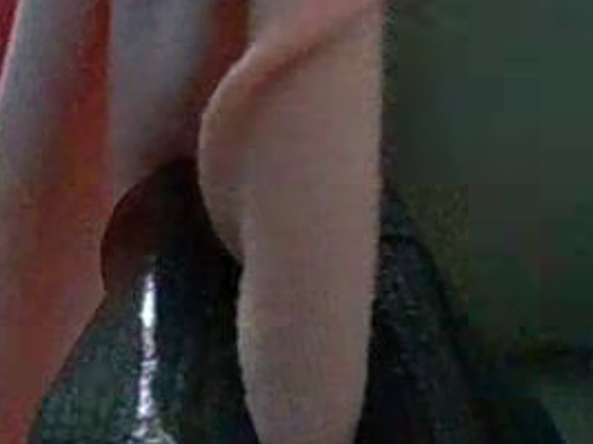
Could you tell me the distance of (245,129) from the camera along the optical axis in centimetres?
6.2

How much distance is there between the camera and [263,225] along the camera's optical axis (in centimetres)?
6.1

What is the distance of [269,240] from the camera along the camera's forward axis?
0.061 metres

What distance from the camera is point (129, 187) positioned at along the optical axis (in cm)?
9.1

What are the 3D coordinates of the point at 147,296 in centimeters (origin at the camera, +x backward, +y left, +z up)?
(-6.3, 1.1, -0.5)

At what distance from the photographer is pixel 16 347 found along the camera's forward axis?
0.338ft

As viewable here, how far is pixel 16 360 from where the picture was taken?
10.4cm

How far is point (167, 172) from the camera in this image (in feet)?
0.271

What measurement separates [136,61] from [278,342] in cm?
3.7

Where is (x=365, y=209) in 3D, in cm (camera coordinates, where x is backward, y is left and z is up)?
(-6.2, -0.4, 0.1)

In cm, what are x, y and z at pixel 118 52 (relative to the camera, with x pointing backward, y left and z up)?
(-8.7, 1.8, 1.7)

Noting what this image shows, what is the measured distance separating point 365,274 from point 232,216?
11 millimetres

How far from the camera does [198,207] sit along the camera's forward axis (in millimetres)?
73

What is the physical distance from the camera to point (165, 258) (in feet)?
0.219

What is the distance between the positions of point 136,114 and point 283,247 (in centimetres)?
3.3
